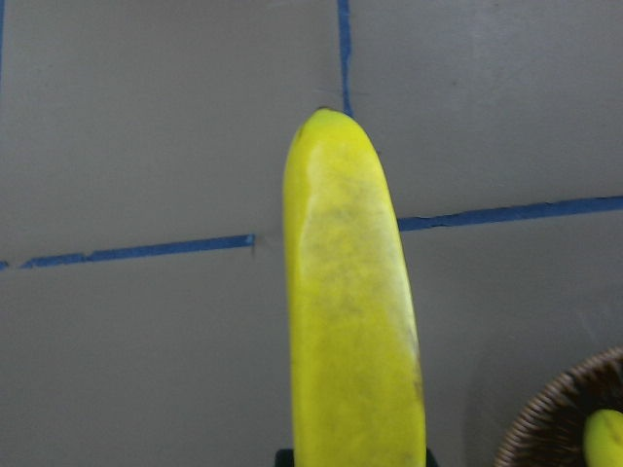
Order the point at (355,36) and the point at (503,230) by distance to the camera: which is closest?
The point at (503,230), by the look of it.
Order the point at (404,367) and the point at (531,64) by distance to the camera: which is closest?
The point at (404,367), by the look of it.
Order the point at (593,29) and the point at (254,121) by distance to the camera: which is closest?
The point at (593,29), by the look of it.
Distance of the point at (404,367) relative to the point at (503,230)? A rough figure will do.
About 23 cm apart.
